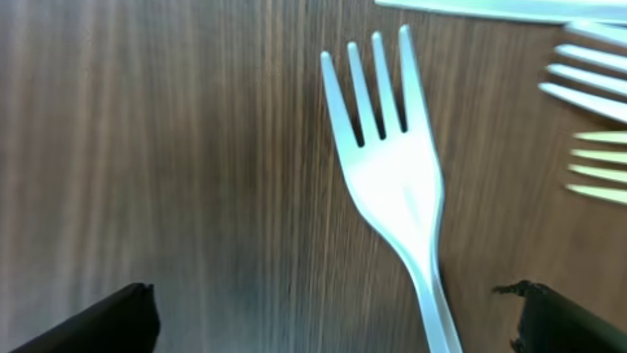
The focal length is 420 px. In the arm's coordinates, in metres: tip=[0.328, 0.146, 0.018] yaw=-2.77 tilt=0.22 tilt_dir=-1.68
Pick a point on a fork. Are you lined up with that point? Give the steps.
Fork: at (390, 166)
Going straight down, the gripper lands at: (325, 236)
Gap right in the picture ≈ 0.018 m
Gap up in the picture ≈ 0.022 m
Picture right, in the arm's axes = (cos(yaw), sin(yaw)) = (cos(-2.77), sin(-2.77)) = (-0.932, -0.363)
Picture up, in the arm's axes = (-sin(yaw), cos(yaw)) = (0.363, -0.932)
Move = gap right * picture right + gap up * picture up = 0.018 * (-0.932, -0.363) + 0.022 * (0.363, -0.932) = (-0.009, -0.027) m
Goal = tip + move = (0.328, 0.146) + (-0.009, -0.027) = (0.319, 0.119) m
Length of the move = sqrt((-0.009)^2 + (-0.027)^2) = 0.028 m
Lined up (within 0.02 m)? 0.028 >= 0.02, so no
